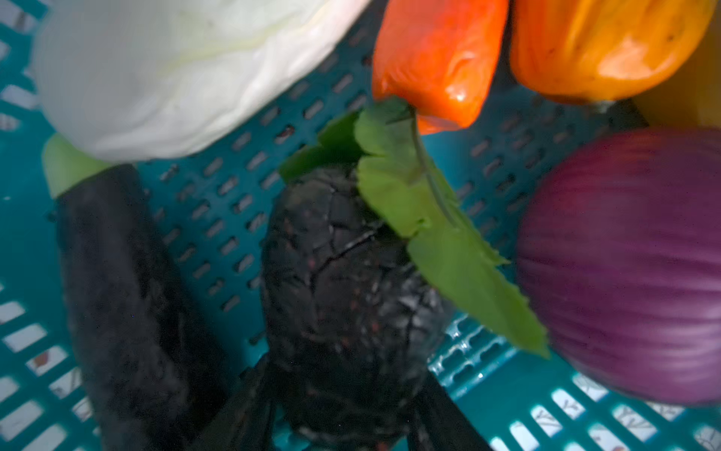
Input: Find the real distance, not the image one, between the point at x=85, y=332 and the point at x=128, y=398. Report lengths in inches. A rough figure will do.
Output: 1 in
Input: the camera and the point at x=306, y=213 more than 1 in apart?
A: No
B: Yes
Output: B: Yes
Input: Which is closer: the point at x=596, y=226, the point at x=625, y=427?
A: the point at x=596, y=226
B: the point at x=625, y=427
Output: A: the point at x=596, y=226
